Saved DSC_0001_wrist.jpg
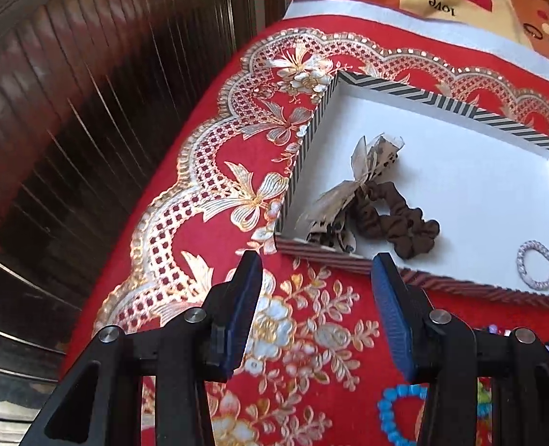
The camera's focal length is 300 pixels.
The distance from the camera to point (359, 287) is 23.1 cm.
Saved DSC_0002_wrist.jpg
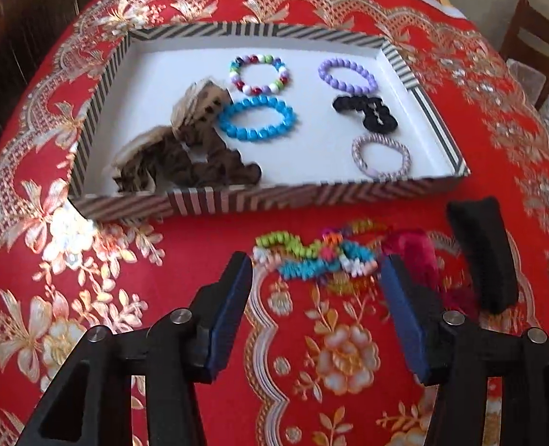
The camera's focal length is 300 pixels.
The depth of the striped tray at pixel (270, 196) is 20.4 cm.
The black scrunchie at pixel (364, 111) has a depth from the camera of 27.3 cm.
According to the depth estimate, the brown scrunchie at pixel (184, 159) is 21.4 cm from the camera.
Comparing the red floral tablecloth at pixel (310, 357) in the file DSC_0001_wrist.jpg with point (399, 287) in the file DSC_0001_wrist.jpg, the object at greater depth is the red floral tablecloth at pixel (310, 357) in the file DSC_0001_wrist.jpg.
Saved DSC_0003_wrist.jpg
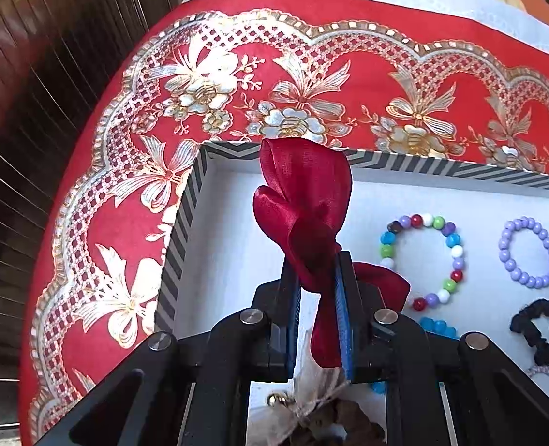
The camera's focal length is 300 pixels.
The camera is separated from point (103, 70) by 38.2 cm.
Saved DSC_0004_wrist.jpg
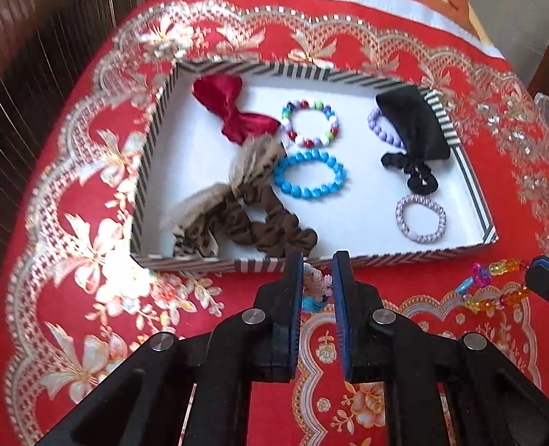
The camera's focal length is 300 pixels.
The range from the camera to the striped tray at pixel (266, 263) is 21.2 cm.
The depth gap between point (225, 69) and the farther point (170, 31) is 5.2 cm.
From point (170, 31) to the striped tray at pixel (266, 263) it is 37.4 cm.
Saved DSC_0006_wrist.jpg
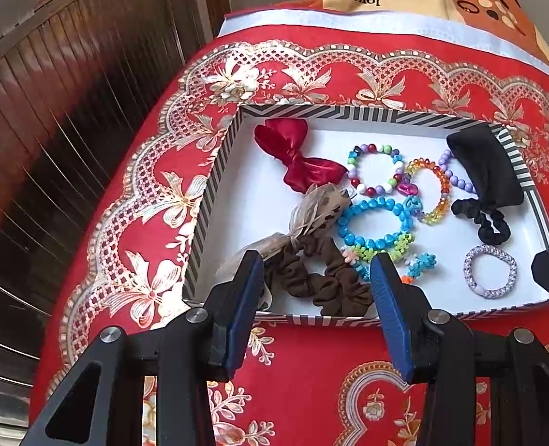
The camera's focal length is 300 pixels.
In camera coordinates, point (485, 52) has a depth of 34.5 cm.
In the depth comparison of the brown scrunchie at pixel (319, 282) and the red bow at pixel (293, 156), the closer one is the brown scrunchie.
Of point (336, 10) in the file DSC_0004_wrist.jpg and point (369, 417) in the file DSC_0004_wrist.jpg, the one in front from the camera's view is point (369, 417) in the file DSC_0004_wrist.jpg.
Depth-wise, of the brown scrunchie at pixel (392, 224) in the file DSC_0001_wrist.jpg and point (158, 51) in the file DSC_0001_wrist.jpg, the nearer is the brown scrunchie at pixel (392, 224) in the file DSC_0001_wrist.jpg.
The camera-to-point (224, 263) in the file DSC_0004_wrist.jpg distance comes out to 21.0 cm.
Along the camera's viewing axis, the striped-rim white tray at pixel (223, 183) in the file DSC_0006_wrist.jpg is 29.1 cm out.
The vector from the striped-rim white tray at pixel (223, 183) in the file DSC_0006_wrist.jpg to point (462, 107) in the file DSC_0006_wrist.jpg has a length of 35.0 cm.
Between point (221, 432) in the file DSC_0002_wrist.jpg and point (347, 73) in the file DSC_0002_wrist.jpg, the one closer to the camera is point (221, 432) in the file DSC_0002_wrist.jpg.
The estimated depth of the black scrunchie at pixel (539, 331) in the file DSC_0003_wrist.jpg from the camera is 15.4 cm.
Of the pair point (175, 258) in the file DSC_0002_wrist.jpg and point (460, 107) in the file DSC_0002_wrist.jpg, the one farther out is point (460, 107) in the file DSC_0002_wrist.jpg.
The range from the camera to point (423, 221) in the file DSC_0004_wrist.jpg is 27.6 cm.
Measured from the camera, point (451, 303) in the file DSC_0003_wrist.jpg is 17.5 cm away.
